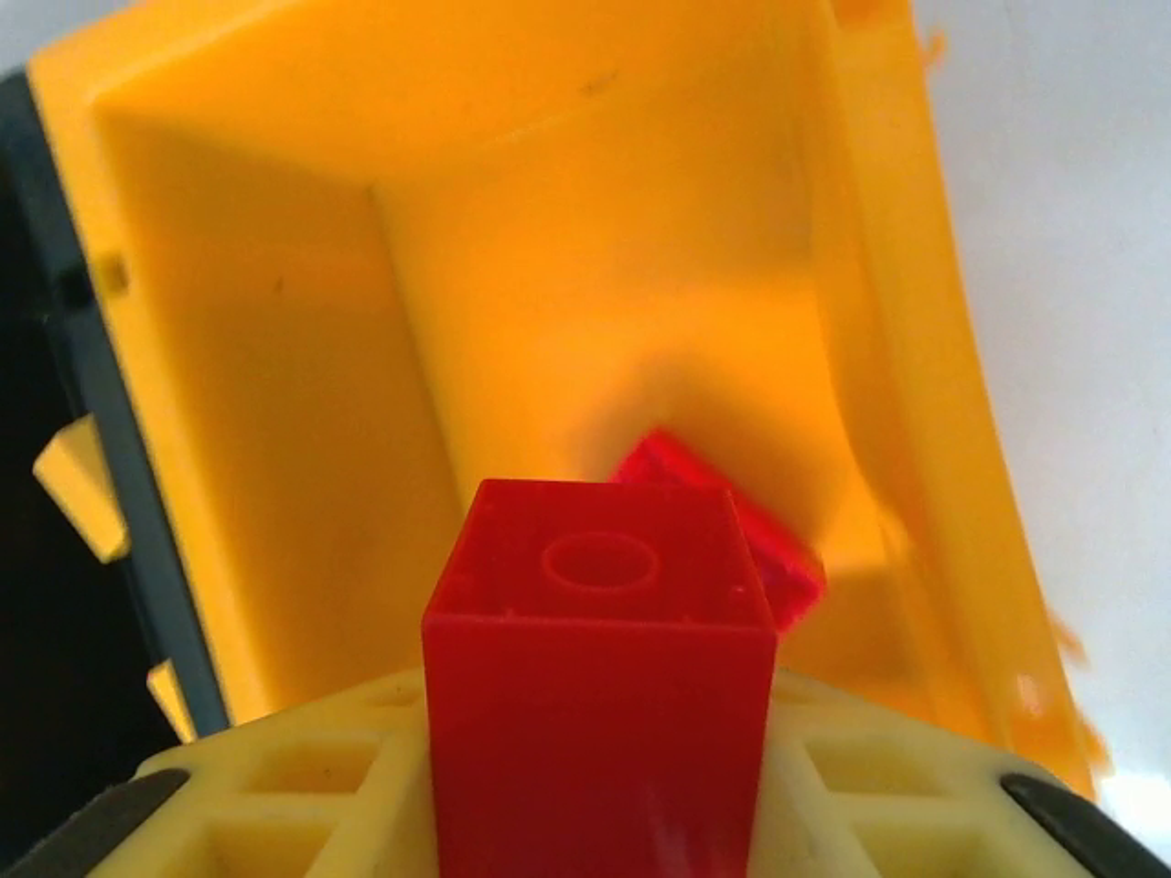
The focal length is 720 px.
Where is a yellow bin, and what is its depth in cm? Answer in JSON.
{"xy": [416, 251], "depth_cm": 17.4}
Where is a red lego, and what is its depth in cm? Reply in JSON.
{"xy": [599, 635], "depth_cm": 6.3}
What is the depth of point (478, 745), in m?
0.068
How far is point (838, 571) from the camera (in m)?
0.161
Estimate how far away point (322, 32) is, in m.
0.104
